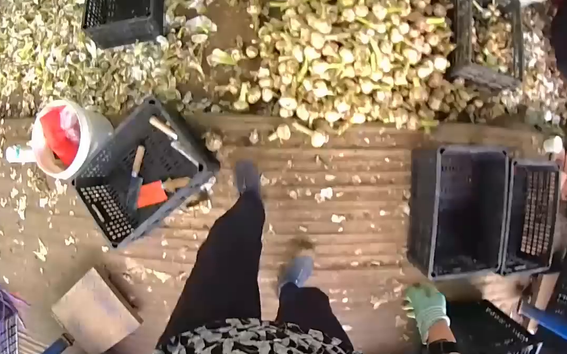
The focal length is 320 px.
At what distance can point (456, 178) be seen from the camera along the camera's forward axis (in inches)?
44.20

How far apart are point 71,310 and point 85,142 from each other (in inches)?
30.60

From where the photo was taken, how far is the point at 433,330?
458mm

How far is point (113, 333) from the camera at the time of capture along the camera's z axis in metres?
1.142

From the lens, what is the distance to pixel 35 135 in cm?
90.2

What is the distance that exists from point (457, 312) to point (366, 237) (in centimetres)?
55.7

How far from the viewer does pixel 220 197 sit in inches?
46.44

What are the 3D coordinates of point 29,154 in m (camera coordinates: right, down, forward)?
(-0.966, -0.068, 0.941)

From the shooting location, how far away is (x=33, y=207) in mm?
1187

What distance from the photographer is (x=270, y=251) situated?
117.5cm

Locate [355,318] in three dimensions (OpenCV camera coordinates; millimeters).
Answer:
(282, 581, 1206)

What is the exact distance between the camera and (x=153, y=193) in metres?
1.119

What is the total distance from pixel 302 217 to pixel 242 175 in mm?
275

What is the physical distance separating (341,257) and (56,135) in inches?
45.43

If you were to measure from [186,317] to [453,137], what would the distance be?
1.115 meters

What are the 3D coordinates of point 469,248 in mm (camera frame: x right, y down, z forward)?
(758, 304, 1152)

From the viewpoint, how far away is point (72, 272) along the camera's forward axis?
49.70 inches
